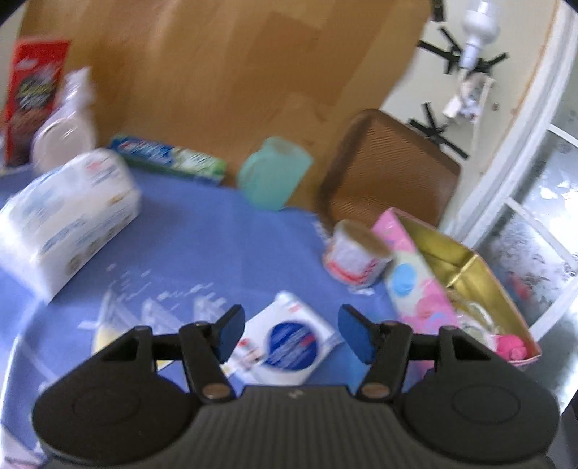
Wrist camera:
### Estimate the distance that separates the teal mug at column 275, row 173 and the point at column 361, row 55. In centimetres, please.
Estimated: 27.3 centimetres.

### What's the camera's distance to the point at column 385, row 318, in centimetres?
Somewhere near 31.0 centimetres.

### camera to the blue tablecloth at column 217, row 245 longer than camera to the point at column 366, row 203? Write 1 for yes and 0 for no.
0

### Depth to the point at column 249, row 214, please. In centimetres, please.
Maybe 38.2 centimetres.

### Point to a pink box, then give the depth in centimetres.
column 408, row 281, 32.9 centimetres

